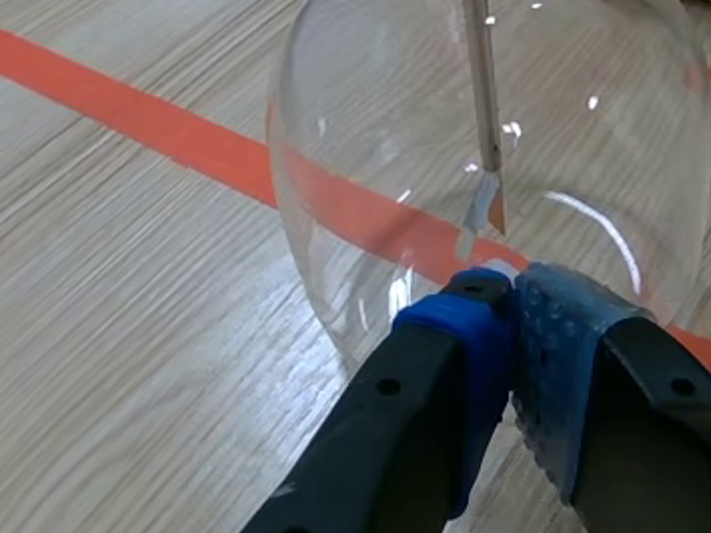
| the surface at (639, 49) z distance from camera | 13 centimeters. |
| 3D distance between the surface at (253, 163) and the surface at (643, 103) | 15 centimeters. |
| more distant of the surface at (21, 375) / the surface at (643, 103) | The surface at (21, 375). |
